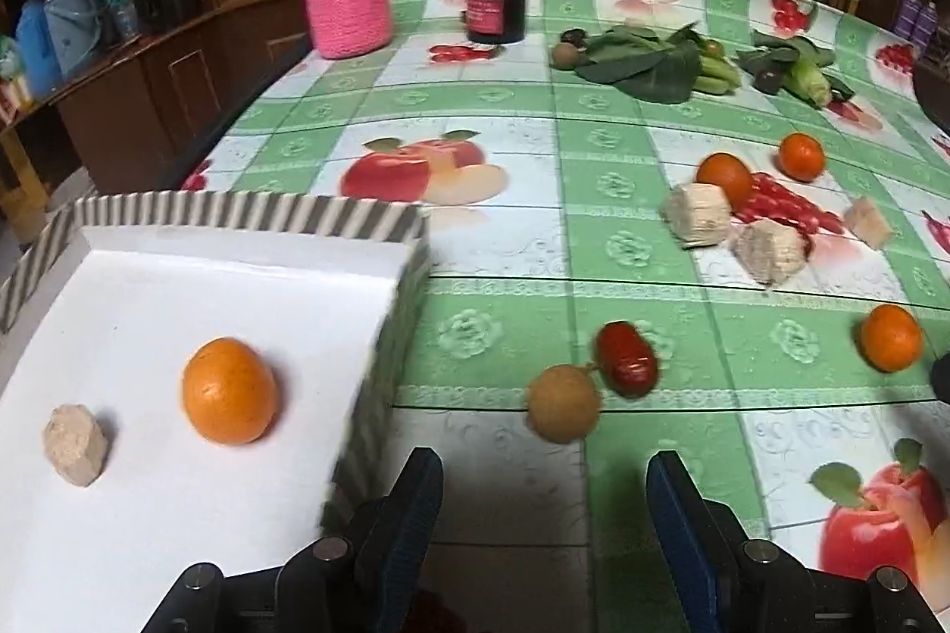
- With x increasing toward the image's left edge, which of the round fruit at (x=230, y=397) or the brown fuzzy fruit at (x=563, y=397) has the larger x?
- The round fruit
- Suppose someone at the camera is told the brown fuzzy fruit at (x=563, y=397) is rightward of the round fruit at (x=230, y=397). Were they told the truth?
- Yes
